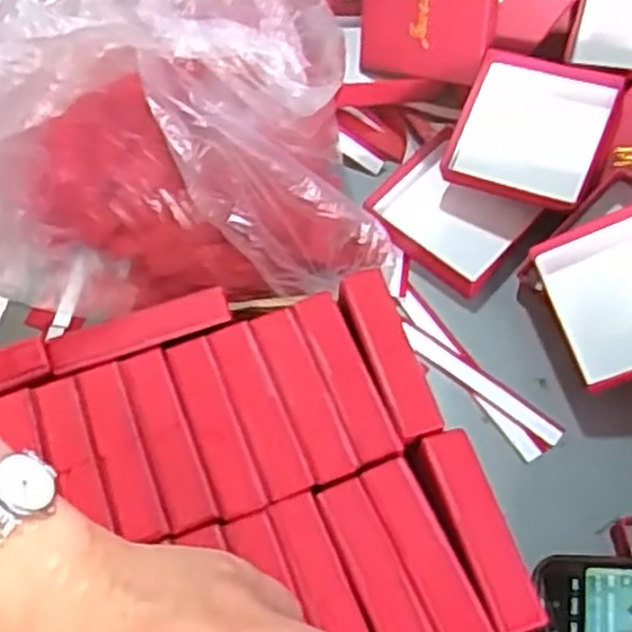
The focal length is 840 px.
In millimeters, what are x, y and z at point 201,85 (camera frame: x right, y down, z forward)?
(-57, -114, 413)

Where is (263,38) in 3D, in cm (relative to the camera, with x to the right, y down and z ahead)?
(-2.5, -13.1, 39.3)

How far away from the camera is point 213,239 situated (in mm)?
520

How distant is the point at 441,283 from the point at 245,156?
165 mm

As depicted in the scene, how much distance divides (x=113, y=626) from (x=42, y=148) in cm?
25.1

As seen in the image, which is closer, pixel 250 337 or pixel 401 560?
pixel 401 560

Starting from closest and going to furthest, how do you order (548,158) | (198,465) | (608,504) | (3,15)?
(3,15), (198,465), (608,504), (548,158)

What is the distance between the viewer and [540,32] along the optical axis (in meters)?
0.564

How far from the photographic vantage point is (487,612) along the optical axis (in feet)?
1.149

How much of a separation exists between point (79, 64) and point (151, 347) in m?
0.143

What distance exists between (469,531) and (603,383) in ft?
0.501

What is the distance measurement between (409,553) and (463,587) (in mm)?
26

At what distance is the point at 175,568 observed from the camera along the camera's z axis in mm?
311

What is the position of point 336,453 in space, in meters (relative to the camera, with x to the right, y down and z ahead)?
(0.009, 0.062, 0.382)

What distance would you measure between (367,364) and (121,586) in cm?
15.8

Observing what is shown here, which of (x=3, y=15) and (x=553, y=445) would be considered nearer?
(x=3, y=15)

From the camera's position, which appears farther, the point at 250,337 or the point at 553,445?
the point at 553,445

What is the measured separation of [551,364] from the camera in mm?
515

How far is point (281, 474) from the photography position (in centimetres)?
38.0

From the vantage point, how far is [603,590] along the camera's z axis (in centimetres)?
42.0

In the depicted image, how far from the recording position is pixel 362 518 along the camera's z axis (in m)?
0.370

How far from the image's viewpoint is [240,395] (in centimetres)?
39.8

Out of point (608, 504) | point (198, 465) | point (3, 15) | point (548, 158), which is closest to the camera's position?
point (3, 15)
